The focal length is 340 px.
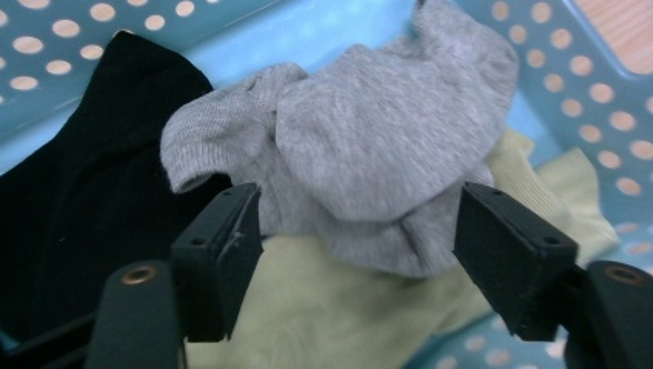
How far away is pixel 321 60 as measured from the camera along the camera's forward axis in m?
0.177

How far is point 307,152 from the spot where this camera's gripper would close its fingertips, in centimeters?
3.4

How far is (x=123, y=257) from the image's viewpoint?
0.462 ft

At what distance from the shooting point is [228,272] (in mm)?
74

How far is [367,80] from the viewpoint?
0.148m

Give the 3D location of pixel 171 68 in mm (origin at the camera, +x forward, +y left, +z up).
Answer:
(156, 73, 55)

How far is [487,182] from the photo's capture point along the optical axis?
0.475 ft

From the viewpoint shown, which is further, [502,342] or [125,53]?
[125,53]

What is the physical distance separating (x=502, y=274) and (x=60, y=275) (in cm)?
16.2

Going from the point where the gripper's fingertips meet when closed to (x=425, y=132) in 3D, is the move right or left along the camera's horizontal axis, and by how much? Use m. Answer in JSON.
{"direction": "right", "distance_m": 0.032}

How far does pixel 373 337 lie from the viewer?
0.141 meters

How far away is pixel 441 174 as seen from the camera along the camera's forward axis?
0.453ft

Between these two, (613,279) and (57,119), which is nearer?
(613,279)

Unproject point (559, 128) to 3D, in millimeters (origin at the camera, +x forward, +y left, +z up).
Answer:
(172, -121, 29)

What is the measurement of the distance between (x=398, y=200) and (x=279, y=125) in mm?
58

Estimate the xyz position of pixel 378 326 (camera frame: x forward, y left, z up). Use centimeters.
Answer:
(14.3, -2.2, -6.1)

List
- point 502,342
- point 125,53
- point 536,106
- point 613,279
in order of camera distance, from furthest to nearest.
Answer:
point 536,106, point 125,53, point 502,342, point 613,279

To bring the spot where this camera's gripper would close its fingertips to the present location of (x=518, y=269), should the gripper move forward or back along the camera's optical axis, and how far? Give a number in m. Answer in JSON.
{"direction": "back", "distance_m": 0.041}

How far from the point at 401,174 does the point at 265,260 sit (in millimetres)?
71

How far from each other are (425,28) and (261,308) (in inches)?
6.01

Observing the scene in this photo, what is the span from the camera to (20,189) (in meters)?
0.141

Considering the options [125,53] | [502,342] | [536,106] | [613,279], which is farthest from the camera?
[536,106]

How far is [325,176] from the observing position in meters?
0.131

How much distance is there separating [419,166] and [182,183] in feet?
0.301

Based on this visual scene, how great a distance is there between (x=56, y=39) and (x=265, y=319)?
146mm

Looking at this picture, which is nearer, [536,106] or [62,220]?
[62,220]

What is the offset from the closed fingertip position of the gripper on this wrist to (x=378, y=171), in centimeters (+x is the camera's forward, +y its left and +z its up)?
(1.9, -1.1, 1.3)
